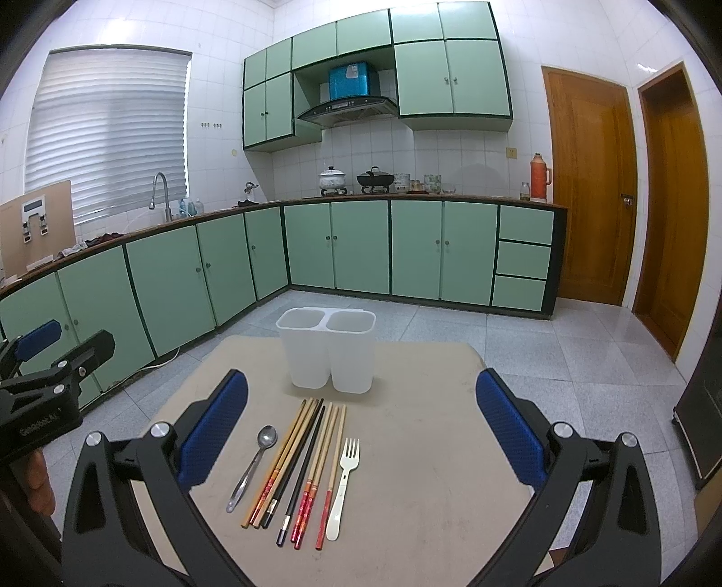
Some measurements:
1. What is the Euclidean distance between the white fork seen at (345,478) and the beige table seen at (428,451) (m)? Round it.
0.12 meters
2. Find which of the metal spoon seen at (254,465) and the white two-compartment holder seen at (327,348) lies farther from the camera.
The white two-compartment holder
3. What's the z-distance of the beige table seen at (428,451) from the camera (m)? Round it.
0.32 meters
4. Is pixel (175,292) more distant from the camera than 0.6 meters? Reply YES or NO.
YES
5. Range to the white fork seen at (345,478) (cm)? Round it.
29 centimeters
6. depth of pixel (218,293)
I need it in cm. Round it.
165 centimeters
